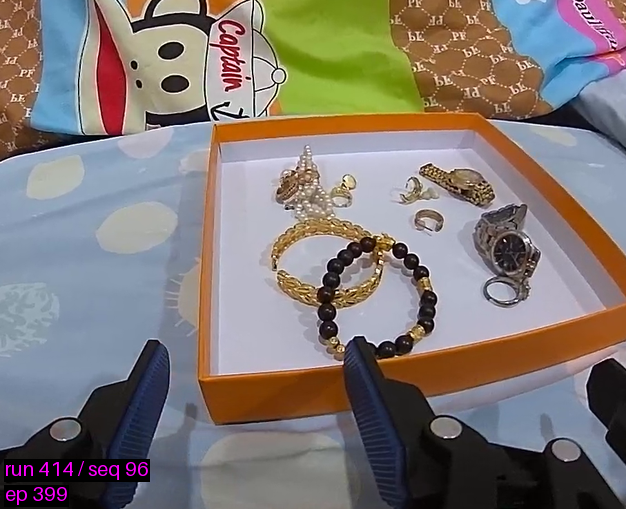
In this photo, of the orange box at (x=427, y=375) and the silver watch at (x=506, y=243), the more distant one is the silver watch.
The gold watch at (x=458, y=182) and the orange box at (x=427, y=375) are 6.2 inches apart.
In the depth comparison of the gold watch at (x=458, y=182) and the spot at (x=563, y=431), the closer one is the spot at (x=563, y=431).
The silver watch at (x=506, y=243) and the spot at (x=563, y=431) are 4.0 inches apart.
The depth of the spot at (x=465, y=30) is 16.3 inches.
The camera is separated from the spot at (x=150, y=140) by 12.6 inches.
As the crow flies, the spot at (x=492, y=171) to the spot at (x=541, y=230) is 2.7 inches.
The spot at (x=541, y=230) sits 9.5 inches from the camera.
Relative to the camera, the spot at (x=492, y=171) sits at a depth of 11.4 inches.
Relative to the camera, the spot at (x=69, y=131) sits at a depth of 14.6 inches.
